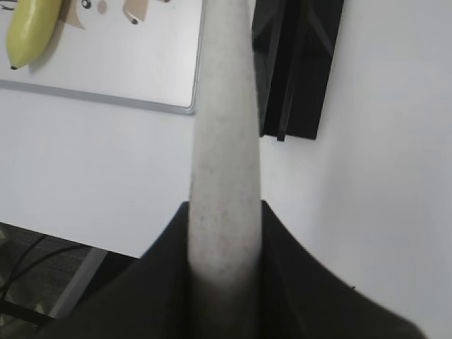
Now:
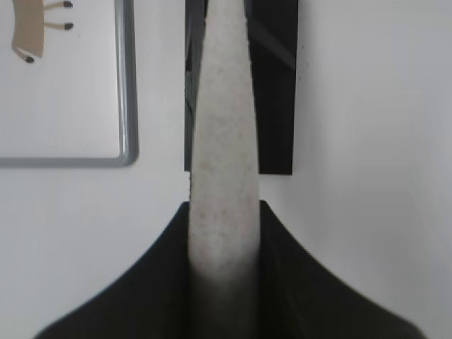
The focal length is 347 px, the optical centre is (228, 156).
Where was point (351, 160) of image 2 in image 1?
[362, 135]
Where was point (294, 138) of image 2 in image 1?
[321, 112]
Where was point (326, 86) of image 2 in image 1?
[353, 75]
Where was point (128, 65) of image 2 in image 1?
hidden
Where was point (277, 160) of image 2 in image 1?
[305, 126]
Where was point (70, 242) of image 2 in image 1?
[139, 163]
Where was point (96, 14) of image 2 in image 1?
out of view
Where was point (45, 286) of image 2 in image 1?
[113, 194]
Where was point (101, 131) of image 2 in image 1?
[178, 83]
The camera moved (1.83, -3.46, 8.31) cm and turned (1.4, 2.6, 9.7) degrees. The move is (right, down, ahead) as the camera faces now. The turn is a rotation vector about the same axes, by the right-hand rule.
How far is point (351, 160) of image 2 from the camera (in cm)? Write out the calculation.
In image 1: (362, 135)
Lens distortion: small
Corrected for the turn = (362, 135) rotated by (-1.4, -2.6, -9.7) degrees = (339, 123)
Parallax in y = 123 - 160 = -37 px
Pixels from centre = 123 - 156 = -33 px
Depth = (focal length · move down - pixels from centre · move ahead) / parallax = (347 · (-3.46) - (-33) · 8.31) / (-37) = (-1200.62 - (-274.23)) / (-37) = -926.39 / (-37) = 25.0 cm
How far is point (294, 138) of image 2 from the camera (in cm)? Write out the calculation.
In image 1: (321, 112)
Lens distortion: small
Corrected for the turn = (321, 112) rotated by (-1.4, -2.6, -9.7) degrees = (296, 107)
Parallax in y = 107 - 138 = -31 px
Pixels from centre = 107 - 156 = -49 px
Depth = (focal length · move down - pixels from centre · move ahead) / parallax = (347 · (-3.46) - (-49) · 8.31) / (-31) = (-1200.62 - (-407.19)) / (-31) = -793.43 / (-31) = 25.6 cm
